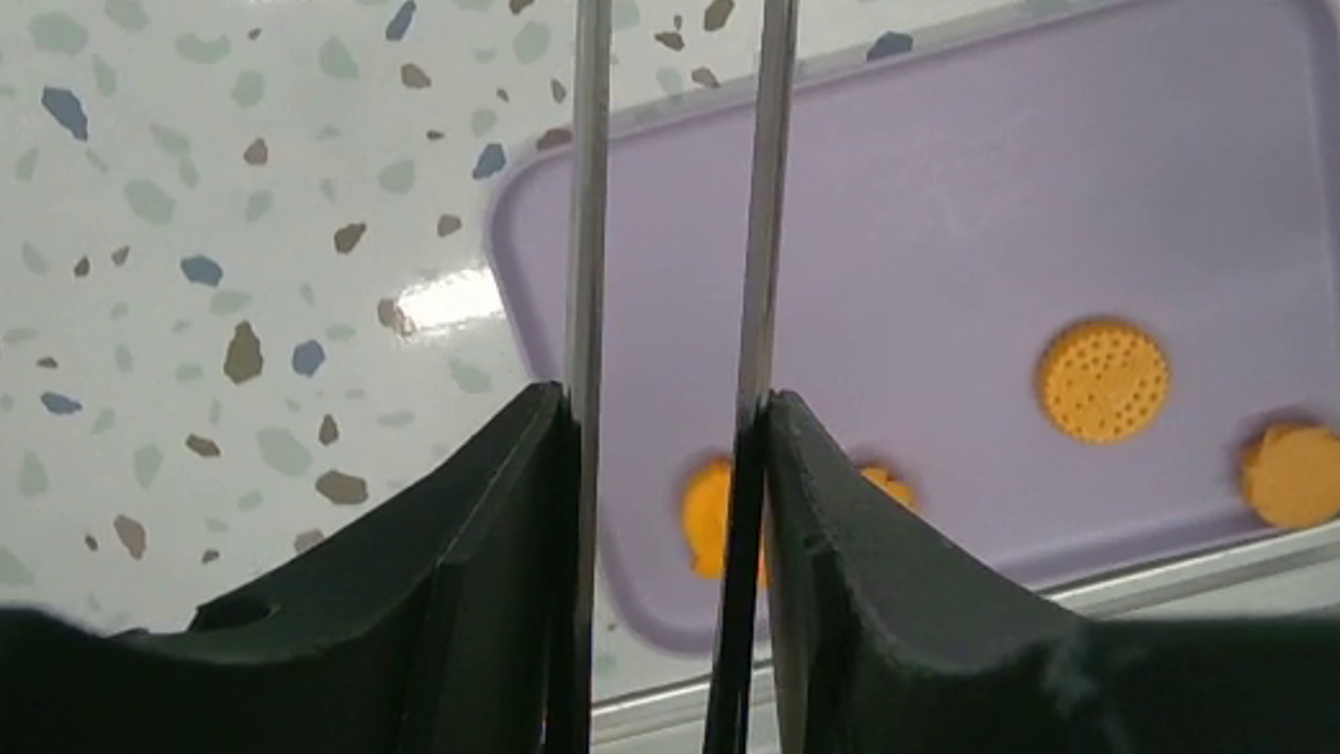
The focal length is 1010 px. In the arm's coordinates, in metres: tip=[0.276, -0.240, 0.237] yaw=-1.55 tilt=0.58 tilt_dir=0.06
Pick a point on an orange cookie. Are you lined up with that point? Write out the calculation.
Orange cookie: pixel (1300, 474)
Where the gripper would land: (706, 143)
Gap right in the image ≈ 0.226 m
Gap up in the image ≈ -0.124 m
Image right, in the arm's axes = (cos(yaw), sin(yaw)) = (cos(-1.55), sin(-1.55)) = (0.021, -1.000)
Image up, in the arm's axes = (-sin(yaw), cos(yaw)) = (1.000, 0.021)
Move = gap right * image right + gap up * image up = 0.226 * (0.021, -1.000) + (-0.124) * (1.000, 0.021) = (-0.119, -0.229) m
Goal = tip + move = (0.276, -0.240) + (-0.119, -0.229) = (0.157, -0.469) m
Distance to move = sqrt((-0.119)^2 + (-0.229)^2) = 0.258 m
Lined up (within 0.02 m)? 0.258 >= 0.02, so no
